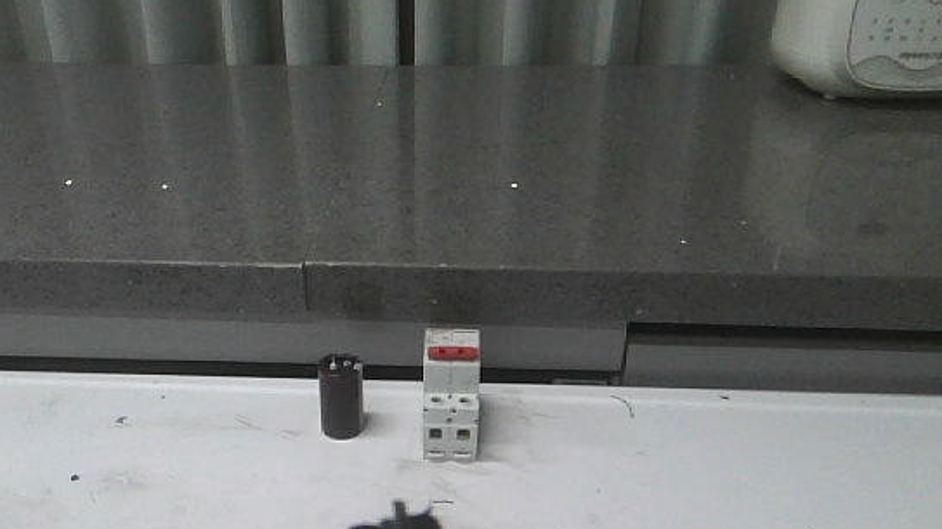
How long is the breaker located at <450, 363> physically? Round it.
8 cm
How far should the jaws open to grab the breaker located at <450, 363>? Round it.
3 cm
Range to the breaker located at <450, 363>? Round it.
53 cm
